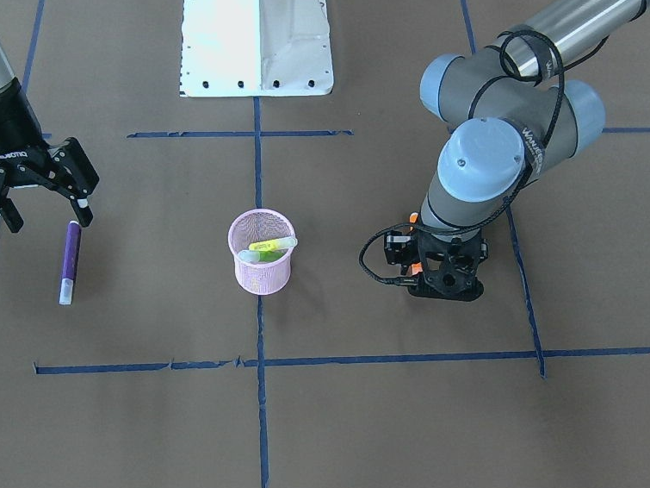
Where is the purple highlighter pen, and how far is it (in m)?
(71, 251), 0.881 m
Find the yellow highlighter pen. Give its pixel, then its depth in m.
(269, 246), 0.836 m
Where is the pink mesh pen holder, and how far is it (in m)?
(250, 227), 0.857 m
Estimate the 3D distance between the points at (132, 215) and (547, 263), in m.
0.648
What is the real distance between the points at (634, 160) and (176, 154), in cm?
77.2
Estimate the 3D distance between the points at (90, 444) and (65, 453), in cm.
3.4
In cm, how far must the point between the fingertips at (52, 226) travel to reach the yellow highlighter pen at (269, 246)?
28.1
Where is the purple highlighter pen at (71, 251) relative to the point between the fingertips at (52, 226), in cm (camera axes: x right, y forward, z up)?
-4.2, 16.6, -1.9
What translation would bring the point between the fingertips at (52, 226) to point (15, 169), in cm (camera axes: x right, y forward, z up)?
-1.4, -6.5, 5.5
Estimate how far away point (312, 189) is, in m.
0.959
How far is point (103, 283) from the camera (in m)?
0.876
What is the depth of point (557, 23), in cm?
71.8
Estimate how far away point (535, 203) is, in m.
0.965
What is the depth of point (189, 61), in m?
1.033
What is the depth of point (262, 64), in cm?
101.4
